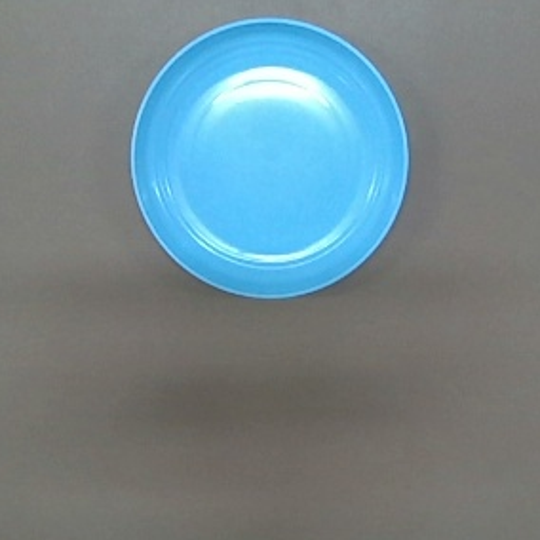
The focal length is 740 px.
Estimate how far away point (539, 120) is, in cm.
54.3
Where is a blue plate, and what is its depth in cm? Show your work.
Position in the image: (272, 156)
Endpoints: (170, 258), (368, 60)
Span in the image = sqrt((368 - 170)^2 + (258 - 60)^2) = 280 px
Actual span ≈ 19.9 cm
Depth = focal length * actual span / span in the image = 740 * 19.9 / 280 = 52.6 cm
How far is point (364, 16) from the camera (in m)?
0.525
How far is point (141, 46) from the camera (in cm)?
52.8
